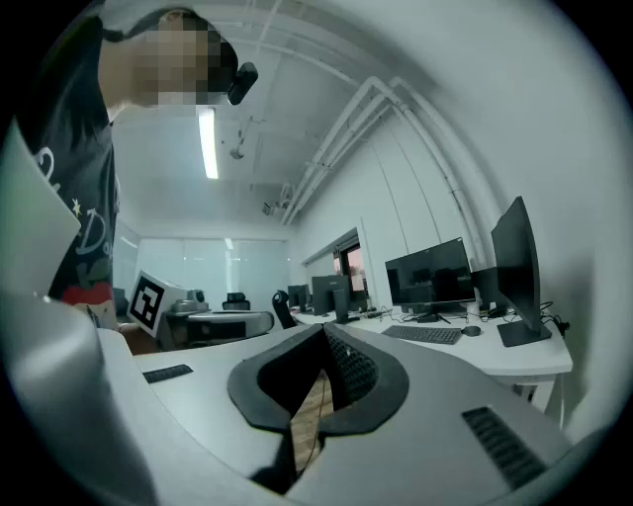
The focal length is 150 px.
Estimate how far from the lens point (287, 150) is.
The camera is 2.573 meters from point (287, 150).

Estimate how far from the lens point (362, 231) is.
The camera is 1.741 meters from point (362, 231).

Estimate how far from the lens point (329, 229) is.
The camera is 2.457 meters from point (329, 229).

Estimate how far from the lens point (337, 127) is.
The camera is 1.476 meters from point (337, 127).

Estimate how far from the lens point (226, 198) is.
The camera is 3.285 meters from point (226, 198).

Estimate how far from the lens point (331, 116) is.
The camera is 1.901 meters from point (331, 116).

